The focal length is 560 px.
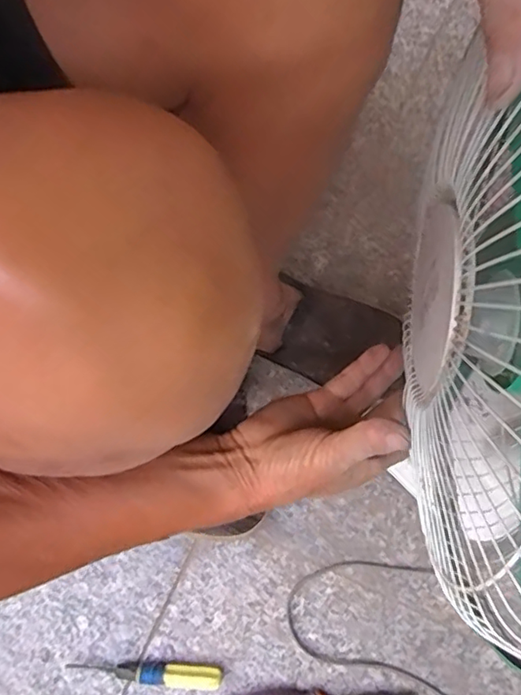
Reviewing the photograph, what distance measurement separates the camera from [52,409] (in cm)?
16.5

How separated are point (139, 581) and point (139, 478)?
27.4 centimetres

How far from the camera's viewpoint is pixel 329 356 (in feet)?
1.685

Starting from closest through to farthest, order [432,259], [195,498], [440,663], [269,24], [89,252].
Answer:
[89,252] < [269,24] < [432,259] < [195,498] < [440,663]

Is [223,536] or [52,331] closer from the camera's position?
[52,331]

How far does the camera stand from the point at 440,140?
27.7cm

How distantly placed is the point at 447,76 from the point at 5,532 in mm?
674

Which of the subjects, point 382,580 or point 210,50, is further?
point 382,580

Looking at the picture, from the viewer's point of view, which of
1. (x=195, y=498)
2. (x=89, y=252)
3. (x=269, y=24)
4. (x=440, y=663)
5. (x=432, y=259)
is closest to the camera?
(x=89, y=252)

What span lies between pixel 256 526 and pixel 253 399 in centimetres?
13.1

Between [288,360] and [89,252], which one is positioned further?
[288,360]

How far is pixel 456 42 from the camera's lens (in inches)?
27.39

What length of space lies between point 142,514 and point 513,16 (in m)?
0.294

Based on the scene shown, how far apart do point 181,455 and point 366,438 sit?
11.7 cm

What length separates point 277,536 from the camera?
1.814 ft

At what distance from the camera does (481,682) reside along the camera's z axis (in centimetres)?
49.3

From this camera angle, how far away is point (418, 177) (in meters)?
0.653

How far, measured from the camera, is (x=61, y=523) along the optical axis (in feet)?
1.006

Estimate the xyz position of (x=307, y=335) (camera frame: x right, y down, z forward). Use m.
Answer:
(0.044, -0.010, 0.514)

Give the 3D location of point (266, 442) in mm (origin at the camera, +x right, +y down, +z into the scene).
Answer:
(4, 62, 362)

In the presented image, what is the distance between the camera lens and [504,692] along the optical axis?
0.488 meters

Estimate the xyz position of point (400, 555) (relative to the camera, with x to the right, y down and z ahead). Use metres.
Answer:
(0.138, 0.207, 0.535)

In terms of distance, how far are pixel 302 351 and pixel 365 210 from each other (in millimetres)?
224
